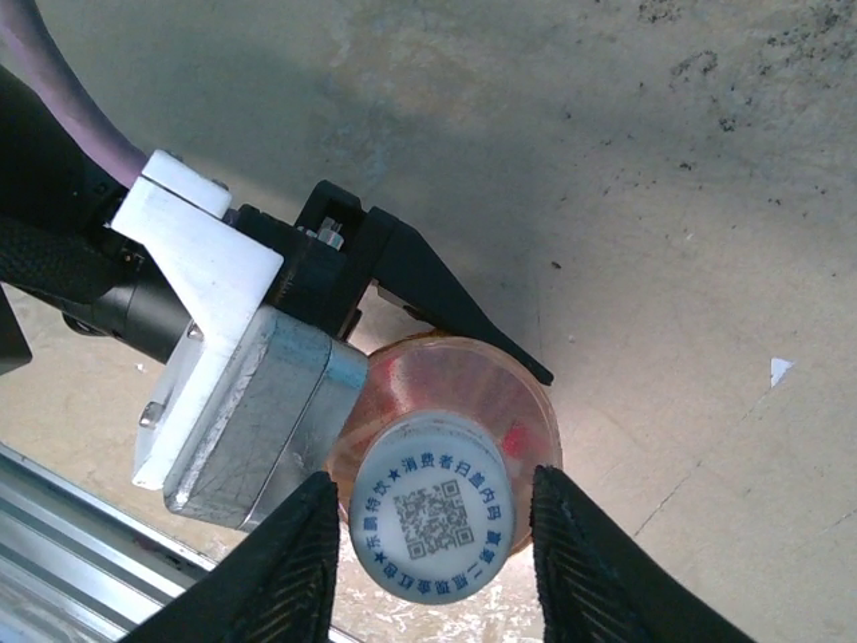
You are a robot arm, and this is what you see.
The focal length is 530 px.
The thin white scrap at x=781, y=369 is positioned to the gripper's right.
For the fingertips to be even with the thin white scrap at x=781, y=369, the arm must advance 14 cm.
